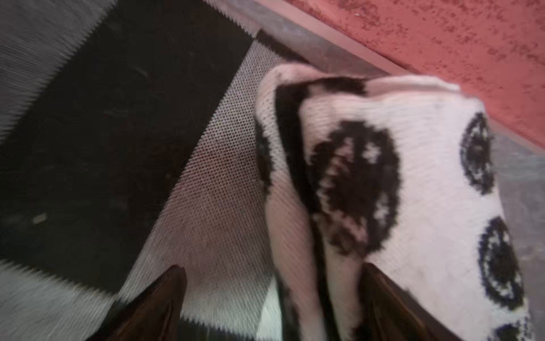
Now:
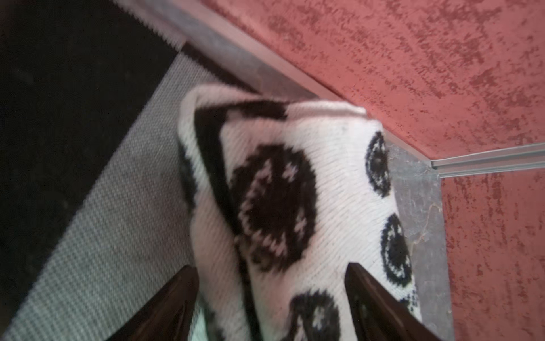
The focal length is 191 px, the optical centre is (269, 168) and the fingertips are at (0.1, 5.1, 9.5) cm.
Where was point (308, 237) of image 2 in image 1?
[389, 227]
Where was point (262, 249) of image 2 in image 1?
[343, 231]
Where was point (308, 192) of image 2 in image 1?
[391, 176]
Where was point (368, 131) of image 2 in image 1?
[467, 111]
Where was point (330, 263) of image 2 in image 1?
[414, 262]
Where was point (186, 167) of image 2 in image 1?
[263, 146]
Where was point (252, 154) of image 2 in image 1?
[334, 130]
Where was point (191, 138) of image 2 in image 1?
[269, 116]
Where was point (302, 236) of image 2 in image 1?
[384, 225]
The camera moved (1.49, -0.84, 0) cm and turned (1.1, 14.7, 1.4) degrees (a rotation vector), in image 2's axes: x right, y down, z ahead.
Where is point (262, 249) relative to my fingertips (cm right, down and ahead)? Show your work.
In image 1: (343, 231)
Lens distortion: small
Corrected for the turn = (343, 231) rotated by (-1.1, -14.7, -1.4) degrees = (292, 230)
Disparity in x = 292 - 262 = 30 px
Pixels from centre = 292 - 269 = 23 px
Depth = (focal length * move right - pixels from centre * move ahead) / disparity = (191 * 1.49 - 23 * 0) / 30 = (284.59 - 0) / 30 = 284.59 / 30 = 9.5 cm
Right of the camera ≈ -0.3 cm
Down from the camera ≈ 3.8 cm
Offset = (right, down, depth) - fingertips = (-0.3, 3.8, 9.5) - (0.1, 5.1, 9.5) = (-0.4, -1.3, 0.0) cm
Is that point where the fingertips would close? maybe
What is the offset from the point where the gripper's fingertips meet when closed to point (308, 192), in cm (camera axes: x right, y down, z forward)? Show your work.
In image 1: (391, 176)
Lens distortion: small
Corrected for the turn = (391, 176) rotated by (-1.1, -14.7, -1.4) degrees = (331, 176)
Disparity in x = 331 - 308 = 23 px
Pixels from centre = 331 - 269 = 62 px
Depth = (focal length * move right - pixels from centre * move ahead) / disparity = (191 * 1.49 - 62 * 0) / 23 = (284.59 - 0) / 23 = 284.59 / 23 = 12.4 cm
Right of the camera = (x - centre x) * depth / focal length = (308 - 269) * 12.4 / 191 = 2.5 cm
Down from the camera = (y - centre y) * depth / focal length = (192 - 168) * 12.4 / 191 = 1.6 cm
Offset = (right, down, depth) - fingertips = (2.5, 1.6, 12.4) - (0.1, 5.1, 9.5) = (2.4, -3.5, 2.9) cm
Is that point where the fingertips would close? no
